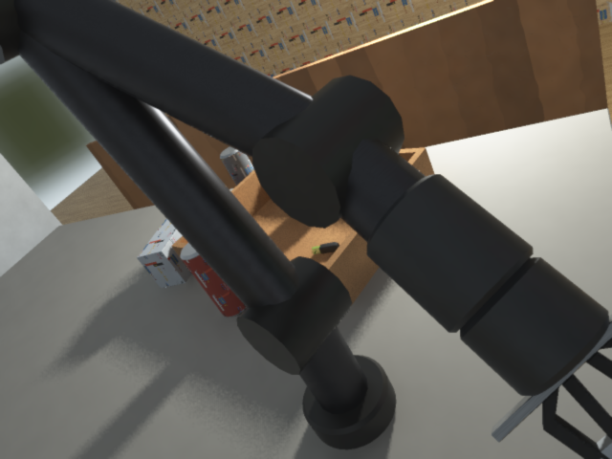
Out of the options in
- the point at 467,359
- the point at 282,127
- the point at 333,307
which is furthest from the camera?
the point at 467,359

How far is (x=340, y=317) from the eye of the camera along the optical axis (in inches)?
17.38

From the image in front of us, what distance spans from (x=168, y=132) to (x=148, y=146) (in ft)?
0.07

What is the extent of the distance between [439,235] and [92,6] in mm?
288

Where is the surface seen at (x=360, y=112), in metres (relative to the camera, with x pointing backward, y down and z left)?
(-0.310, -0.077, -0.036)

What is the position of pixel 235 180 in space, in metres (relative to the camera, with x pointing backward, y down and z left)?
(-1.032, -0.108, 0.155)

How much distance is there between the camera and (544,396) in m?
0.26

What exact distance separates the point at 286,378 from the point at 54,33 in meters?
0.45

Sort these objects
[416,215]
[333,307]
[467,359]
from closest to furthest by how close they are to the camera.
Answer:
[416,215]
[333,307]
[467,359]

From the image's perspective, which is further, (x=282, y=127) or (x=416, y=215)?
(x=282, y=127)

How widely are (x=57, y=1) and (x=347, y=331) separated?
0.47m

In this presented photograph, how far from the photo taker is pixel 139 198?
1.86m

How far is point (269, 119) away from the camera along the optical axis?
1.027 ft

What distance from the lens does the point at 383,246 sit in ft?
0.93

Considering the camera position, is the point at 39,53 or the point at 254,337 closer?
the point at 39,53

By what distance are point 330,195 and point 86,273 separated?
1.05 m

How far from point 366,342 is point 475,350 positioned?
12.94 inches

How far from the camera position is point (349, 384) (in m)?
0.47

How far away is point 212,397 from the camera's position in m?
0.63

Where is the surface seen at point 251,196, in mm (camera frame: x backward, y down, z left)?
(-1011, -71, 118)

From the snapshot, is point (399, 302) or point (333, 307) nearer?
point (333, 307)

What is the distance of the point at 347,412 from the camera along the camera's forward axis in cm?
48.0

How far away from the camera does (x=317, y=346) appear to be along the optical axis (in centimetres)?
42.2
